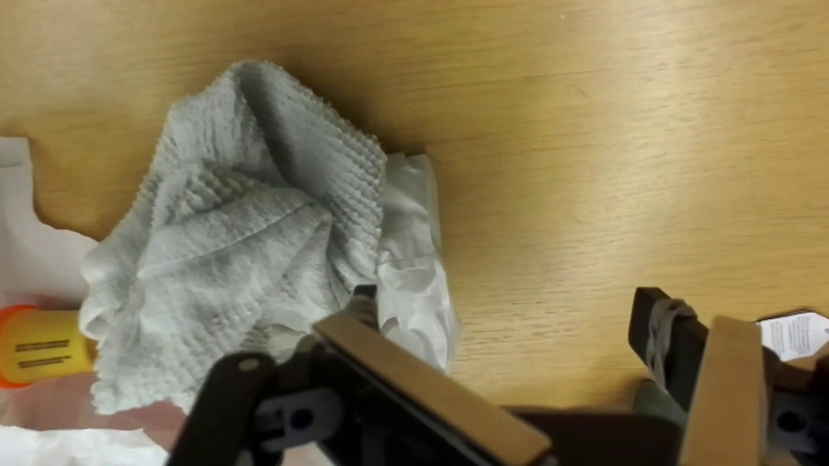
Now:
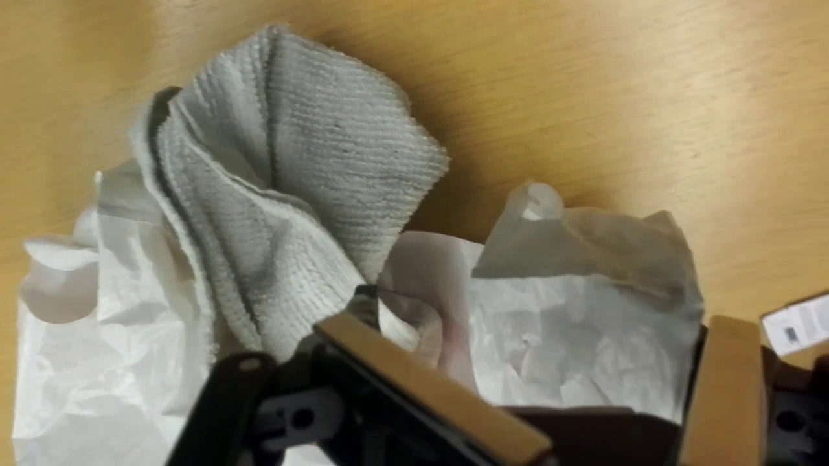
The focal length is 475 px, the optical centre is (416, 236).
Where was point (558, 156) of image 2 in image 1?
[544, 116]
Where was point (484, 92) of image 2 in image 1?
[469, 21]
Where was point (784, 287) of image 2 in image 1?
[762, 301]
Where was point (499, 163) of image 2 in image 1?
[474, 115]
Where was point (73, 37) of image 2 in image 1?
out of view
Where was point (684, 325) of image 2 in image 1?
moved
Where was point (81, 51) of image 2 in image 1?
out of view
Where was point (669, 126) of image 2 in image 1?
[677, 99]
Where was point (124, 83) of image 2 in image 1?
out of view
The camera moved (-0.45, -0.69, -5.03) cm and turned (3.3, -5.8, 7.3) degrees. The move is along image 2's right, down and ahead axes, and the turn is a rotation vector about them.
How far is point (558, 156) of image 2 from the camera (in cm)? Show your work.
Match in image 1: (544, 116)
Lens distortion: small
With the camera's turn undone = (544, 116) rotated by (-3.3, 5.8, -7.3) degrees = (580, 123)
Disparity in y = 123 - 156 = -33 px
Pixels from centre = 123 - 236 = -113 px
Depth = (focal length * move down - pixels from centre * move ahead) / disparity = (475 * (-0.69) - (-113) * (-5.03)) / (-33) = (-327.75 - 568.39) / (-33) = -896.14 / (-33) = 27.2 cm
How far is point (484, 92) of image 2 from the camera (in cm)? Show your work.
Match in image 1: (469, 21)
Lens distortion: small
With the camera's turn undone = (469, 21) rotated by (-3.3, 5.8, -7.3) degrees = (490, 43)
Disparity in y = 43 - 92 = -49 px
Pixels from centre = 43 - 236 = -193 px
Depth = (focal length * move down - pixels from centre * move ahead) / disparity = (475 * (-0.69) - (-193) * (-5.03)) / (-49) = (-327.75 - 970.79) / (-49) = -1298.54 / (-49) = 26.5 cm
